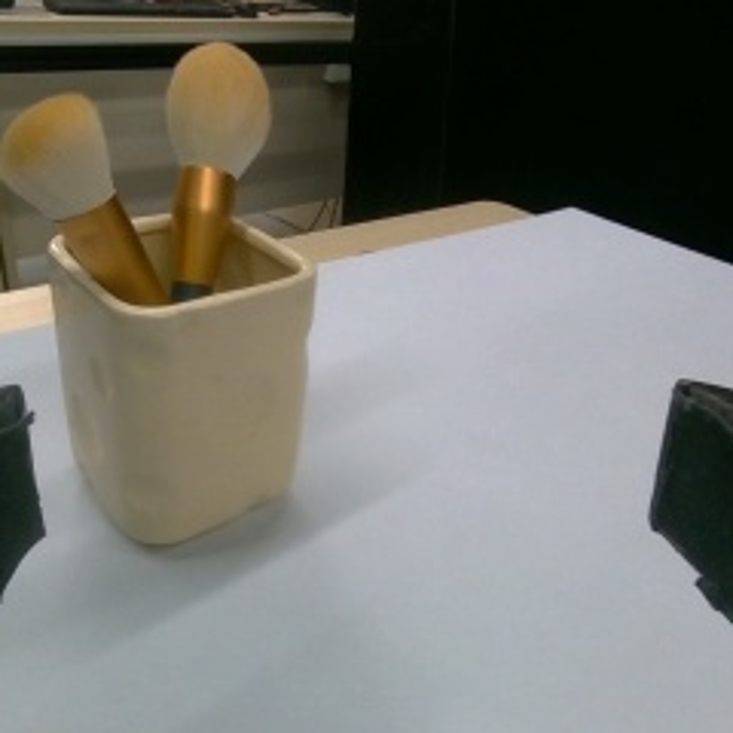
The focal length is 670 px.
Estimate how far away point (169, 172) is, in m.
1.64
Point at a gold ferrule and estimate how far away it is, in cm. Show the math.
Position in the image: (99, 236)
Opposite edges: (90, 274), (141, 248)
Apparent span = sqrt((141 - 90)^2 + (274 - 248)^2) = 57 px
Actual span ≈ 1.9 cm
Distance from the camera = focal length * actual span / apparent span = 670 * 1.9 / 57 = 22.3 cm
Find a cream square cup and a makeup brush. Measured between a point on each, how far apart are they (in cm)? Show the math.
Cream square cup: pixel (184, 374), depth ≈ 21.8 cm
Makeup brush: pixel (56, 169), depth ≈ 18.7 cm
Gap in the image plane ≈ 6.7 cm
Depth gap = 21.8 - 18.7 = 3.1 cm
Total distance = sqrt(gap in the image plane^2 + depth gap^2) = sqrt(6.7^2 + 3.1^2) = 7.4 cm
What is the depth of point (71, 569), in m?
0.25
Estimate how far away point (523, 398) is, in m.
0.38
